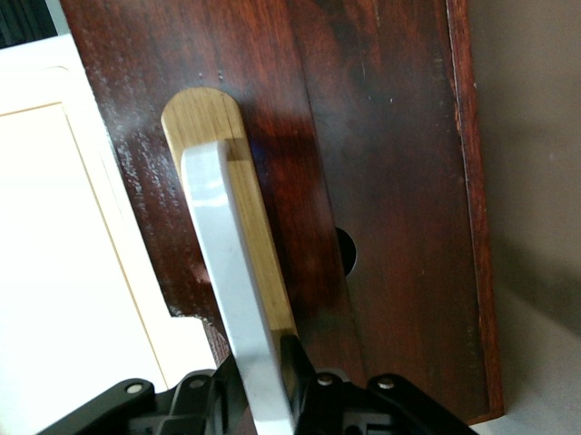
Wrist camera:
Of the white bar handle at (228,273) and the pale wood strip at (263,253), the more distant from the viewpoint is the pale wood strip.
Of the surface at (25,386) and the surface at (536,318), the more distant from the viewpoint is the surface at (25,386).
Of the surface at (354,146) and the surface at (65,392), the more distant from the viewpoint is the surface at (65,392).
